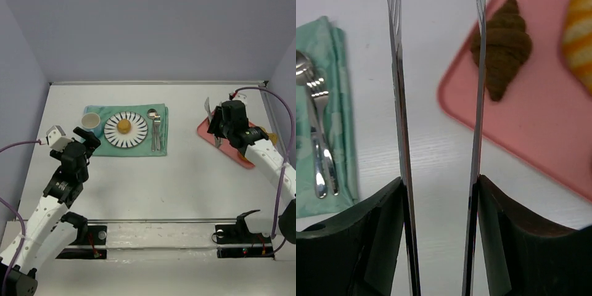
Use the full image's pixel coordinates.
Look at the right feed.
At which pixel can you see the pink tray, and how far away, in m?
(548, 142), 0.288 m

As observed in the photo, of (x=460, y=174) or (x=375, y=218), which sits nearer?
(x=375, y=218)

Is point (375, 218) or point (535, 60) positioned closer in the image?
point (375, 218)

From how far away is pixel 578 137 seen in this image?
280mm

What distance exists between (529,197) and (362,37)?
1.044 feet

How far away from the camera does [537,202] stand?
292 mm

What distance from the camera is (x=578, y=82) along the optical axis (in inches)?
11.05

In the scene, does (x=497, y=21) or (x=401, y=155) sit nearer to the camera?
(x=497, y=21)

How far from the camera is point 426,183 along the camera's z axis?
12.90 inches

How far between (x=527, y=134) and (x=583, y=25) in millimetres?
128

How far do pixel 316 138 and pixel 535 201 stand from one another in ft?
1.036

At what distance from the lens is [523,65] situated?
29.7 centimetres

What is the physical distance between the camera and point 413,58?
0.334m

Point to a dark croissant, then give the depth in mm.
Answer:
[503,50], 260 mm

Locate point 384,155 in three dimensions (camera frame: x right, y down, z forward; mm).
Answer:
(-82, 11, 343)

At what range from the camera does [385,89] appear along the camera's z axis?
344mm

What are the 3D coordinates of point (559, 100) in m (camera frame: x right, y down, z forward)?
(0.137, -0.057, 0.286)

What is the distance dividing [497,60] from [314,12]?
29.9 cm

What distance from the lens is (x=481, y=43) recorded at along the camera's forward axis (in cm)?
27.2
